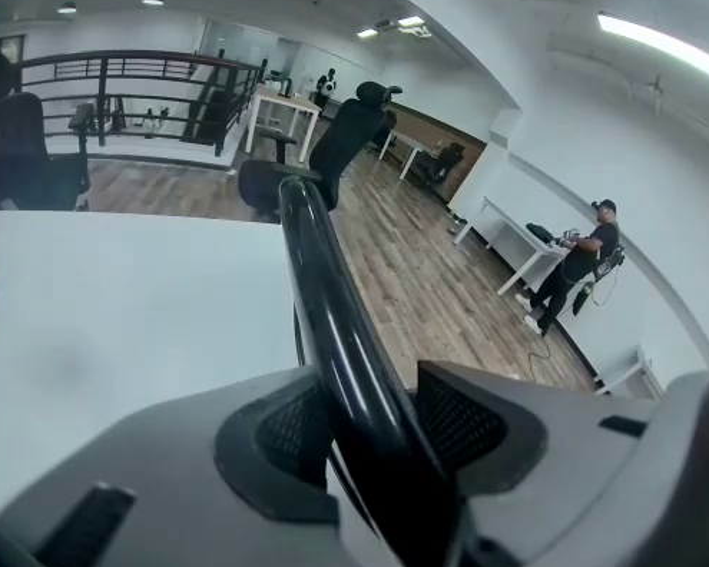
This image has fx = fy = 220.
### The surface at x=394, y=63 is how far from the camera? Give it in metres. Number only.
4.49

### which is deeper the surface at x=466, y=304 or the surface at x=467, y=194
surface at x=467, y=194

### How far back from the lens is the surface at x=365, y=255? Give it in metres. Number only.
1.81

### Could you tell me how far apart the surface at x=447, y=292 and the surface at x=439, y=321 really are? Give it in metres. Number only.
0.43

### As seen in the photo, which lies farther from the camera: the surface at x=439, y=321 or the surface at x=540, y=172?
surface at x=540, y=172

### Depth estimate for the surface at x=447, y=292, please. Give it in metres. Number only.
1.90

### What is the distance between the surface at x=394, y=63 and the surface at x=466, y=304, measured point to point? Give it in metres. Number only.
7.26

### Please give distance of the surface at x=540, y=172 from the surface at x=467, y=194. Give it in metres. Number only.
1.30

